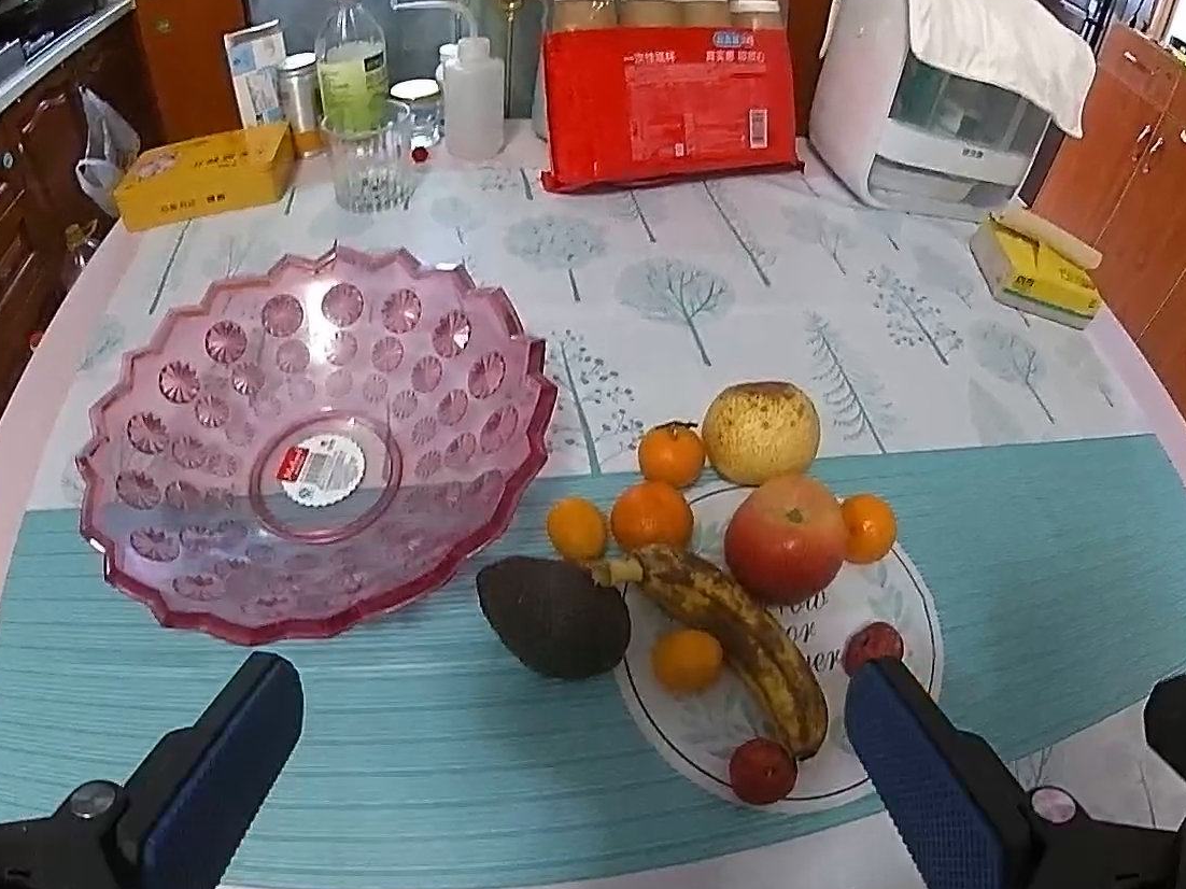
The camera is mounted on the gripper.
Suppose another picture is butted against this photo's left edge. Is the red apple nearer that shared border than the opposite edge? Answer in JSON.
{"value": "no"}
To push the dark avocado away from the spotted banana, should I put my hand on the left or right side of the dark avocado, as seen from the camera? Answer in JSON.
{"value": "right"}
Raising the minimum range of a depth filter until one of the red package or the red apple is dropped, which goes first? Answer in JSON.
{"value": "the red apple"}
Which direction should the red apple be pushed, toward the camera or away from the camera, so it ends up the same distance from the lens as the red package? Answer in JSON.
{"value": "away from the camera"}
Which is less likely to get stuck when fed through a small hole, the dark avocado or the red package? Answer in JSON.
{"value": "the dark avocado"}
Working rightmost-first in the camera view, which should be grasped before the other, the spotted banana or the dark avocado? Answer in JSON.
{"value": "the spotted banana"}
